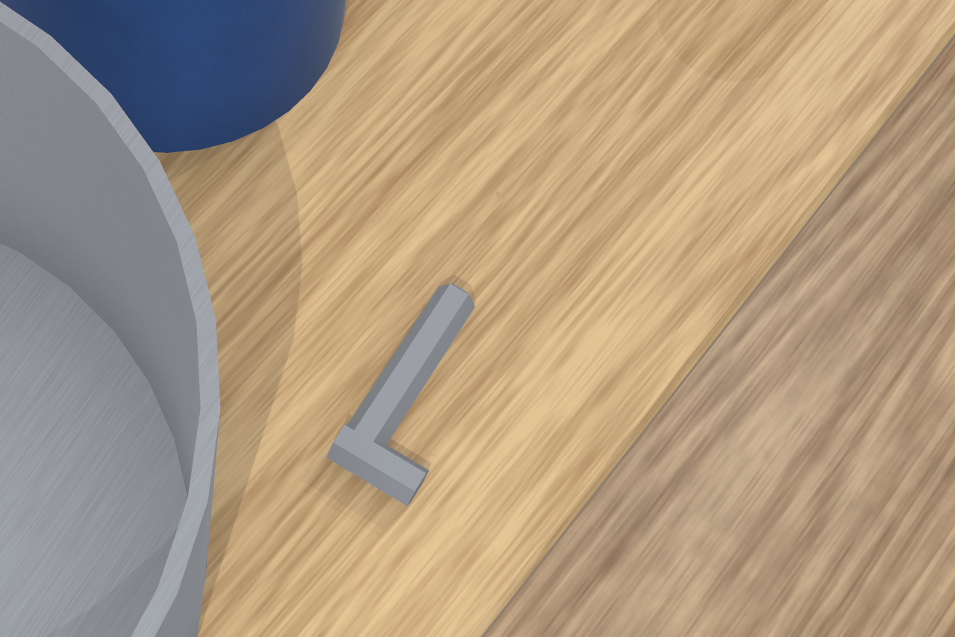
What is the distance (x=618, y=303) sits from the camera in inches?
14.74

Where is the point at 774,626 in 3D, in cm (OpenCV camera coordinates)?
(23.7, 24.5, 130.5)

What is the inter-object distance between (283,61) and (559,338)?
0.284 ft

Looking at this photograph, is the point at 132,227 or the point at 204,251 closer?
the point at 132,227

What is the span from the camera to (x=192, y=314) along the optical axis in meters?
0.259

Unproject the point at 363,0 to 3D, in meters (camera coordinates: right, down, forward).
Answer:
(-0.028, -0.077, 0.398)

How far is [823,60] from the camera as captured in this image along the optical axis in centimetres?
41.0

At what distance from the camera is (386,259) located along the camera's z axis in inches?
14.58

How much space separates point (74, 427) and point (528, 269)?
0.107m

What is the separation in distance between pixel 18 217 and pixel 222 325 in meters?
0.049

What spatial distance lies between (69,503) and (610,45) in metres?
0.171

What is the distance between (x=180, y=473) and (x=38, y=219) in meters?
0.059

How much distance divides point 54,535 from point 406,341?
0.084 meters

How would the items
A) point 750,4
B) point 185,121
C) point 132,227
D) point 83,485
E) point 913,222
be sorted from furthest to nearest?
1. point 913,222
2. point 750,4
3. point 185,121
4. point 83,485
5. point 132,227

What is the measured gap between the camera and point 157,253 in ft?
0.921

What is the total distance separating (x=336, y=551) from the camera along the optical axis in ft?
1.120

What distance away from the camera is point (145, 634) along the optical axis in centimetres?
23.5

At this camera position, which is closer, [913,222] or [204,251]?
[204,251]

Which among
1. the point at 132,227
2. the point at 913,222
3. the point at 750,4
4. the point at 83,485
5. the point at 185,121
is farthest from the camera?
the point at 913,222

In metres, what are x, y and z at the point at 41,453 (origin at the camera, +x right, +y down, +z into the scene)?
(-0.090, 0.028, 0.337)

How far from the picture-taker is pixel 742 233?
0.387m

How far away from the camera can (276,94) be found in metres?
0.370

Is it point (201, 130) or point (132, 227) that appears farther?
point (201, 130)
